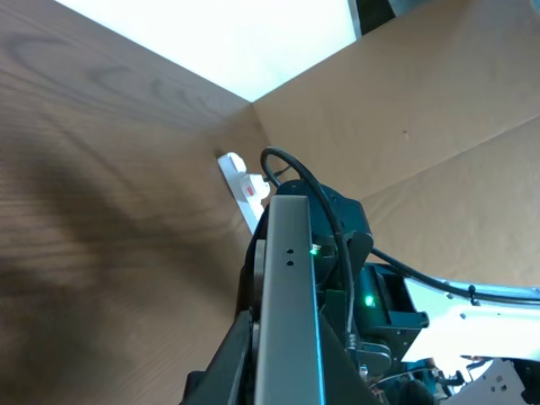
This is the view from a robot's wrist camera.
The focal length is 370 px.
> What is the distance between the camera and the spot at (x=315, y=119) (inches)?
42.1 inches
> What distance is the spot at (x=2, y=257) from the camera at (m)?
0.276 meters
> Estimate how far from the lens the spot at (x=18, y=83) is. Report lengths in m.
0.360 meters
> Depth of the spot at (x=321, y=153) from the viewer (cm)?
106.0 centimeters
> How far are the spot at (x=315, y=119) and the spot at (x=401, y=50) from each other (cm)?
30.1 centimeters
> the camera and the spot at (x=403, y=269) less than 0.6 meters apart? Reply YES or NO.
YES
